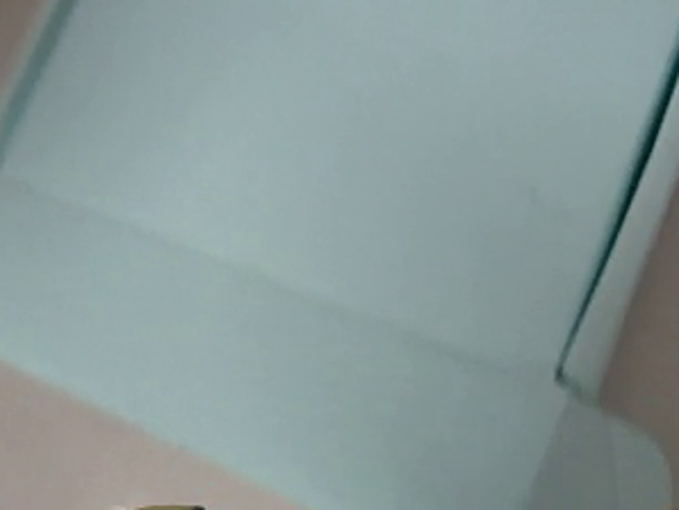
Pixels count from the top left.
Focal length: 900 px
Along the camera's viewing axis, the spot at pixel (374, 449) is 17 cm out.
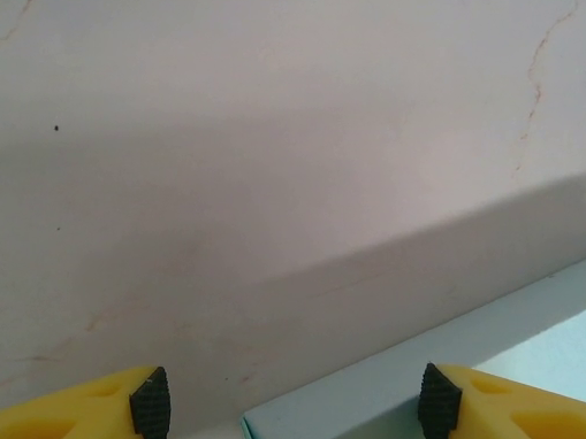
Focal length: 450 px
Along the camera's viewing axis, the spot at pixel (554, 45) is 17 cm out.
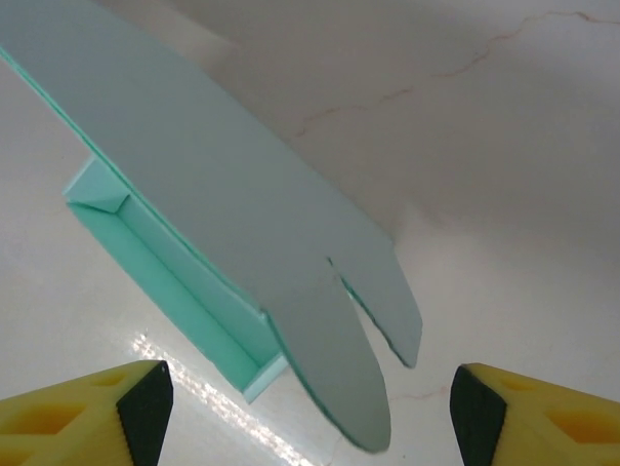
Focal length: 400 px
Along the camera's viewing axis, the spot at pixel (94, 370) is 25 cm out.
